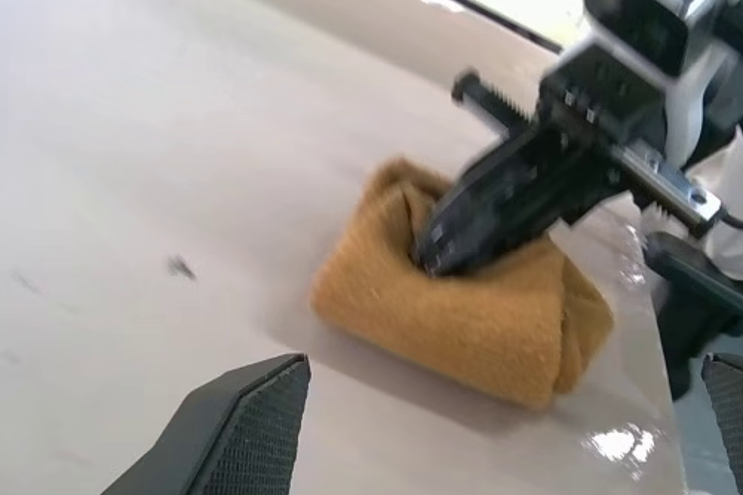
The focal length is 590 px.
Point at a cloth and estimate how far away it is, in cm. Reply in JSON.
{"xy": [516, 329], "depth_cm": 17.4}
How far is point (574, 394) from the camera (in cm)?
20.2
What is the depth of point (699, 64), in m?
0.19
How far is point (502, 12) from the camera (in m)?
0.41
